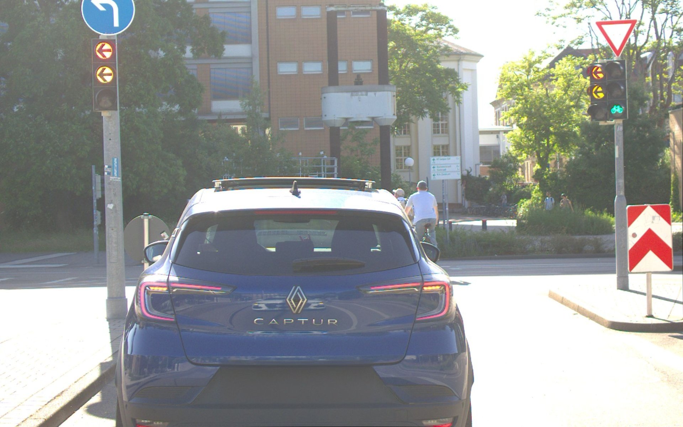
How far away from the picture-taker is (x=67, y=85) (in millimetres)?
53304

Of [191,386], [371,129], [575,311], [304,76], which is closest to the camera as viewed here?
[191,386]

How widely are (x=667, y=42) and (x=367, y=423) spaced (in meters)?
66.6

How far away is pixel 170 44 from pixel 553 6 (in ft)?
78.7

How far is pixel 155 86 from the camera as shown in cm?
5366

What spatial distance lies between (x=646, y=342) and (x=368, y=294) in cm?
761

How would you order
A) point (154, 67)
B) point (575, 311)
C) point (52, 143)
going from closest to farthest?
point (575, 311) → point (52, 143) → point (154, 67)

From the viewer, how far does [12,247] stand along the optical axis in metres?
51.5

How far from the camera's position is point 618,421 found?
8.24 meters

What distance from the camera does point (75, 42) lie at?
50.6 metres

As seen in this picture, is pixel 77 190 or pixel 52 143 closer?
pixel 52 143

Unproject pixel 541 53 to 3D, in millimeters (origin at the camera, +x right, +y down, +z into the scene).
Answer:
(11945, -9127, 71882)

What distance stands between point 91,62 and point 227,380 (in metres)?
47.6

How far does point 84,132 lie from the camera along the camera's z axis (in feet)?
169

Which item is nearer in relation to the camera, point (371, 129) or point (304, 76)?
point (371, 129)

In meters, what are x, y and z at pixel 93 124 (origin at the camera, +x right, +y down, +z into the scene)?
(-10.48, -3.57, 51.88)

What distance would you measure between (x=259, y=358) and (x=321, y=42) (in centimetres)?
7474

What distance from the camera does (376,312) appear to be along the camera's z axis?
5.72 m

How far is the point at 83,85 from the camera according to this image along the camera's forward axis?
176 feet

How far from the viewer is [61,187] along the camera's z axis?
57.0 meters

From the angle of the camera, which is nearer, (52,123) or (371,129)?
(52,123)

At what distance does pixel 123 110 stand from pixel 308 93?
27.0 m

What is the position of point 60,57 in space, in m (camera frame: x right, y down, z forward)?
(-11.50, -6.22, 50.28)
